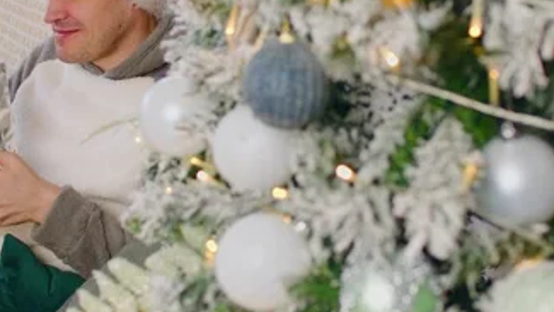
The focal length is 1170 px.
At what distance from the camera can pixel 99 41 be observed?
1831 mm

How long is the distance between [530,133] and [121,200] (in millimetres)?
965

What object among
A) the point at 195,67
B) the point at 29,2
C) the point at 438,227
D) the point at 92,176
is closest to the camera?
the point at 438,227

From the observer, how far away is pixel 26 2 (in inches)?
96.4

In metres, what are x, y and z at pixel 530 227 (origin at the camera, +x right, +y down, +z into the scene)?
(0.20, 0.06, 0.92)

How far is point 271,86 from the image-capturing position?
3.05 ft

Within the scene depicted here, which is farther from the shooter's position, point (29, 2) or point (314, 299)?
point (29, 2)

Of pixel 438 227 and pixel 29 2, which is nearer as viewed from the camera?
pixel 438 227

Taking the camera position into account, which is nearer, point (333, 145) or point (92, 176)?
point (333, 145)

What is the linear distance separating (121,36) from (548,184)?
1.08 meters

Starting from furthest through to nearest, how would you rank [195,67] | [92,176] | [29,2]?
[29,2] > [92,176] > [195,67]

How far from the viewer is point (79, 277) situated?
165 cm

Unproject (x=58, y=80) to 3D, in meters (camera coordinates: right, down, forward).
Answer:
(-0.36, -0.12, 1.94)

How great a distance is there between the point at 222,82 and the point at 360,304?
0.23m

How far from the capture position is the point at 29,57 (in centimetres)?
207

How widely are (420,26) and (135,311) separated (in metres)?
0.47

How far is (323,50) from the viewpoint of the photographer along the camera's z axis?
919 mm

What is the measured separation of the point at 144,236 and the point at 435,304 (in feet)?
0.99

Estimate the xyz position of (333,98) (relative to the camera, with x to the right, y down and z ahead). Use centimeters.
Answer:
(5, -5, 101)

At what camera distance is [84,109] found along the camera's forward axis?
186 cm

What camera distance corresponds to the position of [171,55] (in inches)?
44.7

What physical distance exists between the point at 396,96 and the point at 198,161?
0.67 ft

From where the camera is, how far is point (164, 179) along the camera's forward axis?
1.13m
